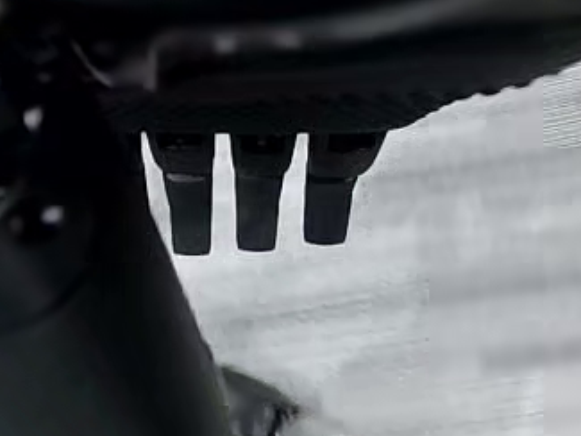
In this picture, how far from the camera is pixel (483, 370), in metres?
Approximately 0.618 metres
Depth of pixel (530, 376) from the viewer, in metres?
Approximately 0.619 metres
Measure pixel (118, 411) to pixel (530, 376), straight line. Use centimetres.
Approximately 62.5 centimetres
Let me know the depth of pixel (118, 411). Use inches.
Approximately 3.1 inches
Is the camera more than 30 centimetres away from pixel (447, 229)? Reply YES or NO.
YES
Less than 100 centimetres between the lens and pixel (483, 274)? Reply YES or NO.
YES
